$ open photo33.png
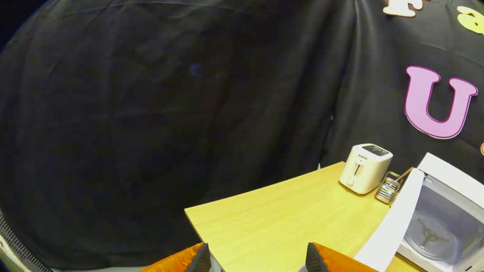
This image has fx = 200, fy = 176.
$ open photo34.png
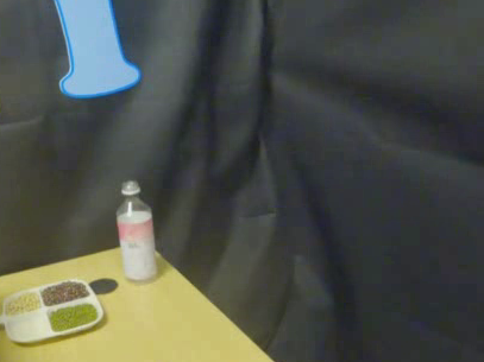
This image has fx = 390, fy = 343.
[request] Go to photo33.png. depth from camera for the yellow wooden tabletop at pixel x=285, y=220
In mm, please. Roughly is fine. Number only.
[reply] 448
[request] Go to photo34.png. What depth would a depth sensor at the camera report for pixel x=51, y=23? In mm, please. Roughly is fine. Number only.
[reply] 589
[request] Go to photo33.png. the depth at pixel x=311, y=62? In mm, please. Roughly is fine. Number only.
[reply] 752
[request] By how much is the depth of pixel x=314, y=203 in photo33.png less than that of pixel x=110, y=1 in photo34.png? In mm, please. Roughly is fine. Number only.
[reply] 119
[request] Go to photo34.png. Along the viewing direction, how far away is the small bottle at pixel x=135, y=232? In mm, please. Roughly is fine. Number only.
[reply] 601
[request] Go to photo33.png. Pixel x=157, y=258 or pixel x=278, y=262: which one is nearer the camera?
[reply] pixel x=278, y=262
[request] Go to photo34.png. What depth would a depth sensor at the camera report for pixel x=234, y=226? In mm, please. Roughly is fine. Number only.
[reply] 927
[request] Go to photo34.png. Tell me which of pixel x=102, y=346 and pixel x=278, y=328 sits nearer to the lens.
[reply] pixel x=102, y=346
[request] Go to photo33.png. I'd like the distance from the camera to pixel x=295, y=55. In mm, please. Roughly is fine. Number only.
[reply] 666
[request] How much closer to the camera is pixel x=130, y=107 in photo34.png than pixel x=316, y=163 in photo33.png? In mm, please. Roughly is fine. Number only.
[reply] 301
